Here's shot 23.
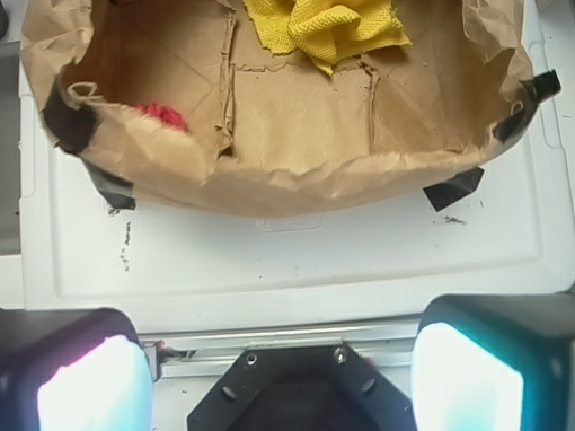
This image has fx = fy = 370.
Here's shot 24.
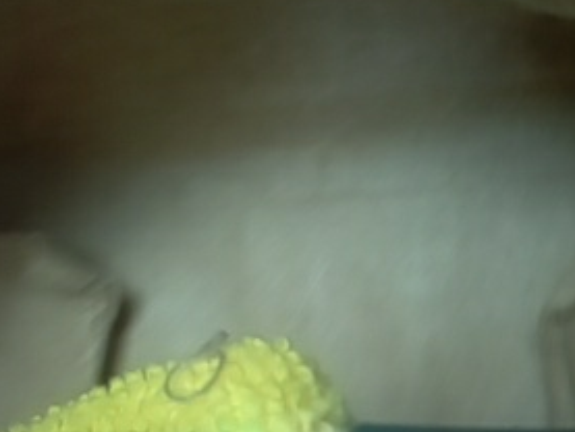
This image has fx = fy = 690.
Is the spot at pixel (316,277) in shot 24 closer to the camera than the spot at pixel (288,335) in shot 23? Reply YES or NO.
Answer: YES
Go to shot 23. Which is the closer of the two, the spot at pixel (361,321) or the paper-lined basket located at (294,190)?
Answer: the paper-lined basket located at (294,190)
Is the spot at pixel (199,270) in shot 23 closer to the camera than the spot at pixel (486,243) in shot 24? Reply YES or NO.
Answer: NO
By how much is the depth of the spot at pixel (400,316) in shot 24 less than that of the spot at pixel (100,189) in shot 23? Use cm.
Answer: 9.3 centimetres
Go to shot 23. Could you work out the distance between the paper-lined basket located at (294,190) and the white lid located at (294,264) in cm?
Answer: about 13.5 centimetres
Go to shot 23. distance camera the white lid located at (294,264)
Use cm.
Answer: about 27.0 centimetres
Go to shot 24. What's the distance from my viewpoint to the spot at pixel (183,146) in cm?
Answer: about 16.0 centimetres
